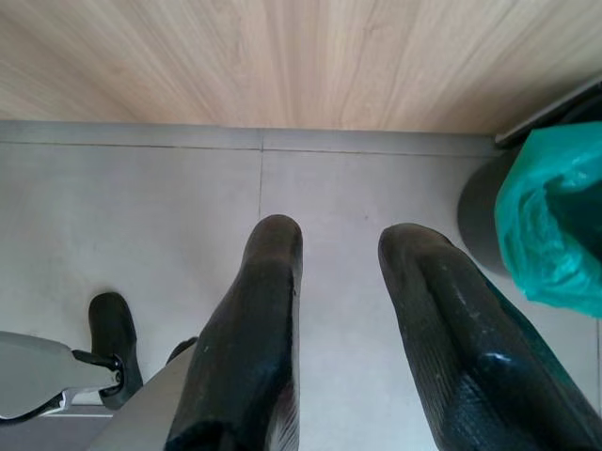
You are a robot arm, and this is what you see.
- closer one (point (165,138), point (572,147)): point (572,147)
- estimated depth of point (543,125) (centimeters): 54.0
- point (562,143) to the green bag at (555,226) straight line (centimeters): 9.7
